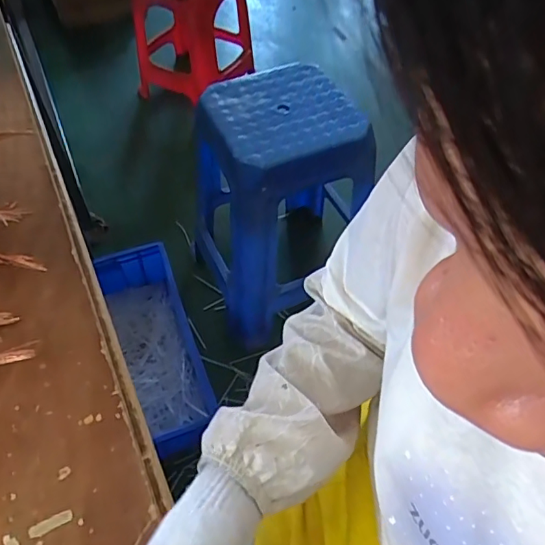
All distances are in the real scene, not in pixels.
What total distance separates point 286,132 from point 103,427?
2.415 feet

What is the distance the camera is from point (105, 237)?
154.7 cm

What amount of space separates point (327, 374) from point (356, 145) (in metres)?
0.729

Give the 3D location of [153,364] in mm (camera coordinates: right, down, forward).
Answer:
(-286, 220, 1231)

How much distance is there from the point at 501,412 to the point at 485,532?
21.4 cm

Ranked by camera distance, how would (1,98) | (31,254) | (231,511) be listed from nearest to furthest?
(231,511) → (31,254) → (1,98)

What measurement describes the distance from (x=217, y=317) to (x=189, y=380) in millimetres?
200

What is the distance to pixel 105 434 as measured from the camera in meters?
0.448

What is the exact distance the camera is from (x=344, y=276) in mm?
431

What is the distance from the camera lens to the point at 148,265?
1.352m

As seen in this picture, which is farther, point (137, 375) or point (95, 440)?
point (137, 375)

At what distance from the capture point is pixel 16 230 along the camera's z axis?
573mm

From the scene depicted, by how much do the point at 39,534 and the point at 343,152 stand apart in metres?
0.845

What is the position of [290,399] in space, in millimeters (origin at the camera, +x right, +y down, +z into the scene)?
(14, 97, 393)

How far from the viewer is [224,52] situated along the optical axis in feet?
7.518

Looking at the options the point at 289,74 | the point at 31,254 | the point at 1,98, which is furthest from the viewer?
the point at 289,74

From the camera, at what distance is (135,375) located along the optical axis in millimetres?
1215

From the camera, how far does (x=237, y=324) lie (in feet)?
4.393

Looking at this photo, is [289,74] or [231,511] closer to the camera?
[231,511]

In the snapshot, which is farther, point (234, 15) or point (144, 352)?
point (234, 15)

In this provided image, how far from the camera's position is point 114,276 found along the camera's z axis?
1324 mm

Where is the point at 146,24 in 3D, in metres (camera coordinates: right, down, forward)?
(-0.539, -1.062, 2.201)

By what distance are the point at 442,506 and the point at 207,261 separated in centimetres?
135.7
